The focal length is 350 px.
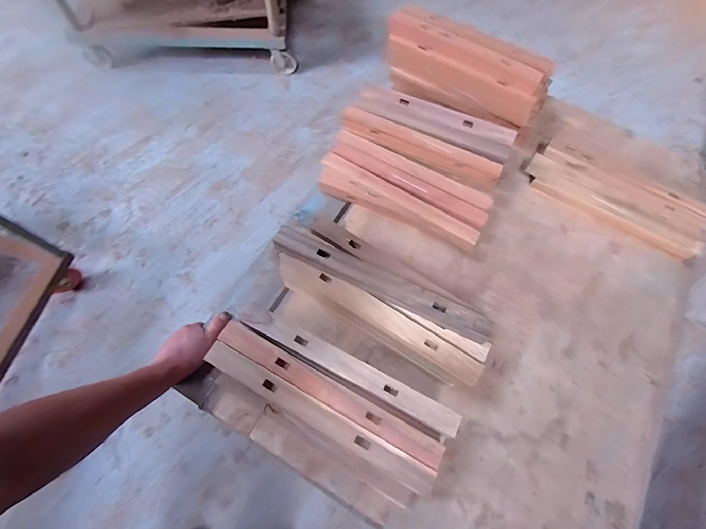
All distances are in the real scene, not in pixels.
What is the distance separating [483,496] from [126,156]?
1.74 m

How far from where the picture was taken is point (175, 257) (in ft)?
4.49

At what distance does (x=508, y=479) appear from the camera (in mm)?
530

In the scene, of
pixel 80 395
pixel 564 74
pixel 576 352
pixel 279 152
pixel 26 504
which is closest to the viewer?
pixel 80 395

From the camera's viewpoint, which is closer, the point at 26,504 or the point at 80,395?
the point at 80,395

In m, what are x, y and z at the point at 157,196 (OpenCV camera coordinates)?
(-0.804, -0.278, 1.451)

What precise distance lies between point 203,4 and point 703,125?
2.52 meters

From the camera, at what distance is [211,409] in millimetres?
552

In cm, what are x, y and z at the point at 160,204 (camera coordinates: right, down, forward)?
(-78.6, -24.5, 144.5)

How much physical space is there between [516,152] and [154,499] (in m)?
1.39

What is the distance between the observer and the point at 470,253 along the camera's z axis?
678 millimetres

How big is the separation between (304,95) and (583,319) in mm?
1600

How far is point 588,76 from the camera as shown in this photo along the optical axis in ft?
6.21

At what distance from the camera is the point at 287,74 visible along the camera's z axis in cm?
181.9

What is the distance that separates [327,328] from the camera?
0.60 meters

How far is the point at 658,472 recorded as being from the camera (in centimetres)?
118.7

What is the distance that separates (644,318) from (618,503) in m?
0.32

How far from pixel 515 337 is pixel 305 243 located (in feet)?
1.33

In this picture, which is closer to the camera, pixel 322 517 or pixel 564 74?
pixel 322 517

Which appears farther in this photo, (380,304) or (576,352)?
(576,352)

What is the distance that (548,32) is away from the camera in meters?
2.21

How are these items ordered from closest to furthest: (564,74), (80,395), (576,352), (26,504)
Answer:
(80,395)
(576,352)
(26,504)
(564,74)

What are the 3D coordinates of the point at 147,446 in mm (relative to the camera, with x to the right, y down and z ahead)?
(-655, 580, 1122)
